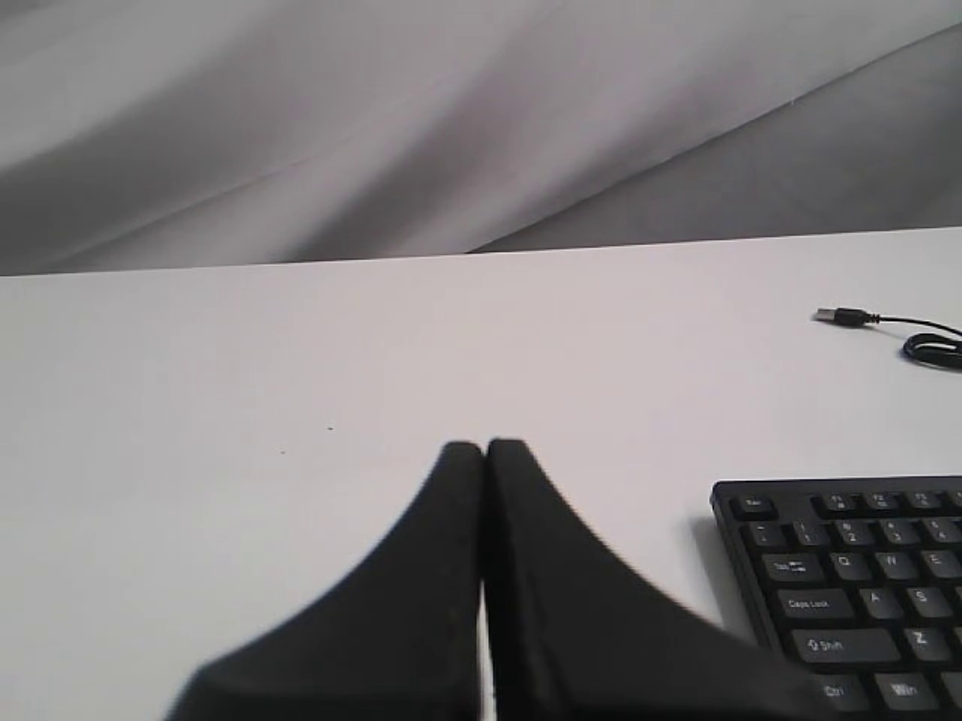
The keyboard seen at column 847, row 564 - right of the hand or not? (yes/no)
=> Yes
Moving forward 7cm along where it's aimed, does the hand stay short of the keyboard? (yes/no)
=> Yes
